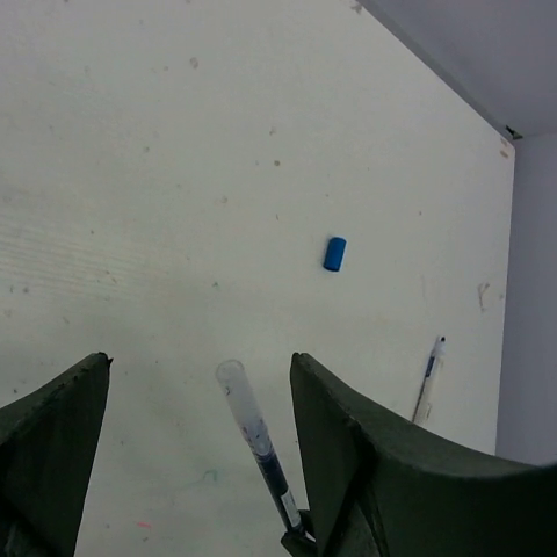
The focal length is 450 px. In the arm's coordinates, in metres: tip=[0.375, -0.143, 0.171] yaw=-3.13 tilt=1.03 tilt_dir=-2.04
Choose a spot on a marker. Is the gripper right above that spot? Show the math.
Marker: pixel (262, 455)
Where the gripper would land: (50, 325)
Error right in the image ≈ 0.048 m
Error up in the image ≈ -0.050 m
Image right, in the arm's axes = (cos(yaw), sin(yaw)) = (cos(-3.13), sin(-3.13)) = (-1.000, -0.012)
Image up, in the arm's axes = (-sin(yaw), cos(yaw)) = (0.012, -1.000)
Move = error right · image right + error up · image up = 0.048 · (-1.000, -0.012) + (-0.050) · (0.012, -1.000) = (-0.049, 0.049) m
Target = tip + move = (0.375, -0.143) + (-0.049, 0.049) = (0.326, -0.094) m
Distance to move = √((-0.049)² + 0.049²) = 0.069 m
Lined up (within 0.02 m)? 0.069 ≥ 0.02, so no
